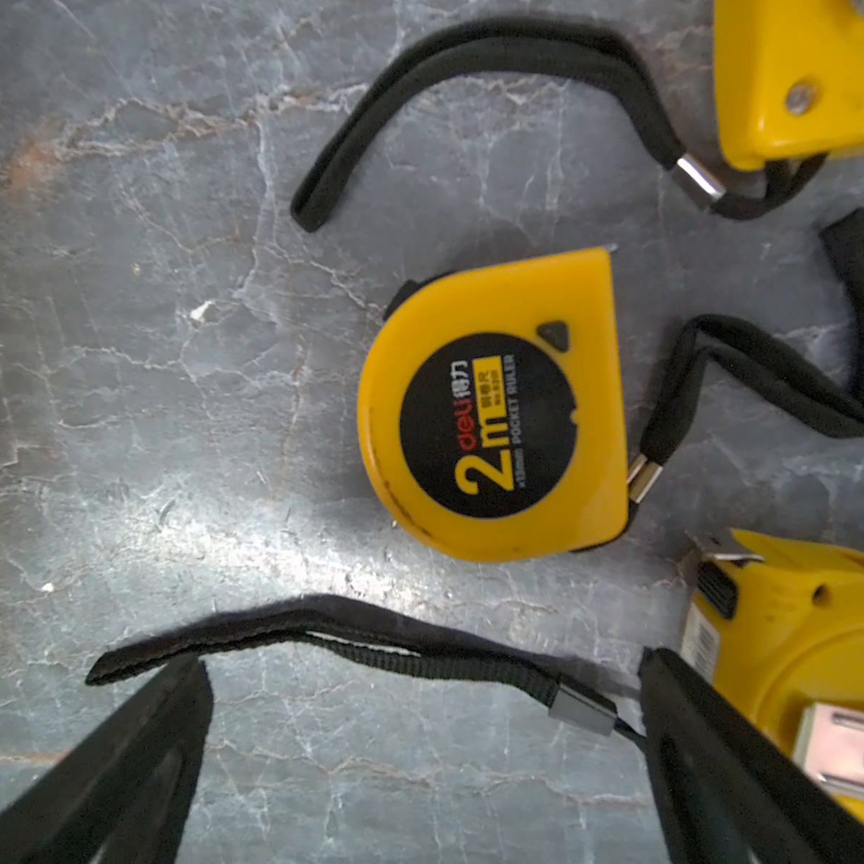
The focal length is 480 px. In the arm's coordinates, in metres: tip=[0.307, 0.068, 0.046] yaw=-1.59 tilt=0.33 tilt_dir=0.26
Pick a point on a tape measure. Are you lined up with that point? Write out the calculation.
Tape measure: pixel (844, 646)
Going straight down, the gripper lands at: (436, 594)
Error right in the picture ~ 0.084 m
Error up in the picture ~ 0.009 m (as if seen from straight overhead; perspective puts the point's pixel below the landing spot)
Picture right, in the arm's axes = (cos(yaw), sin(yaw)) = (cos(-1.59), sin(-1.59)) = (-0.019, -1.000)
Picture up, in the arm's axes = (-sin(yaw), cos(yaw)) = (1.000, -0.019)
Move = error right * picture right + error up * picture up = 0.084 * (-0.019, -1.000) + 0.009 * (1.000, -0.019) = (0.007, -0.084) m
Target = tip + move = (0.307, 0.068) + (0.007, -0.084) = (0.314, -0.016) m
Distance to move = sqrt(0.007**2 + (-0.084)**2) = 0.084 m
Lined up (within 0.02 m)? 0.084 >= 0.02, so no
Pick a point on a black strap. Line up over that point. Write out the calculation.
Black strap: pixel (537, 46)
Going straight down, the gripper lands at: (436, 594)
Error right in the picture ~ 0.021 m
Error up in the picture ~ 0.124 m
Picture right, in the arm's axes = (cos(yaw), sin(yaw)) = (cos(-1.59), sin(-1.59)) = (-0.019, -1.000)
Picture up, in the arm's axes = (-sin(yaw), cos(yaw)) = (1.000, -0.019)
Move = error right * picture right + error up * picture up = 0.021 * (-0.019, -1.000) + 0.124 * (1.000, -0.019) = (0.124, -0.023) m
Target = tip + move = (0.307, 0.068) + (0.124, -0.023) = (0.431, 0.045) m
Distance to move = sqrt(0.124**2 + (-0.023)**2) = 0.126 m
Lined up to begin with (within 0.02 m)? 0.126 >= 0.02, so no
